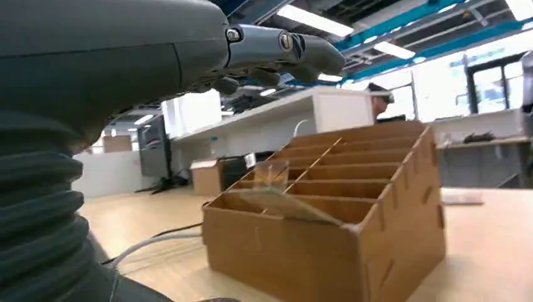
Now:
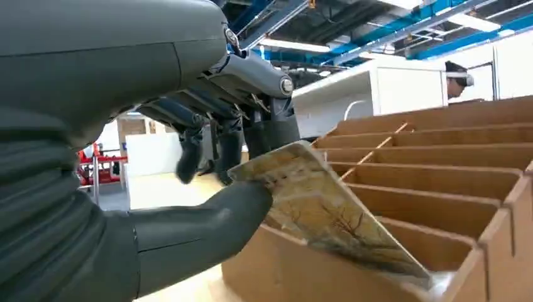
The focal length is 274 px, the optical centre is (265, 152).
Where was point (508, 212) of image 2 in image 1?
[392, 185]
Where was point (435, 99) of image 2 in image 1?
[364, 117]
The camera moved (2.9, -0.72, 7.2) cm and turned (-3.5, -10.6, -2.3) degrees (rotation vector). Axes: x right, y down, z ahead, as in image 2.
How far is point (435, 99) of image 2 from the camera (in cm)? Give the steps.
In image 1: (364, 117)
Lens distortion: small
Corrected for the turn = (364, 117) rotated by (3.5, 10.6, 2.3) degrees = (429, 101)
Disparity in x = 429 − 435 = -6 px, too small to triangulate
Estimated depth ≈ 57.7 cm
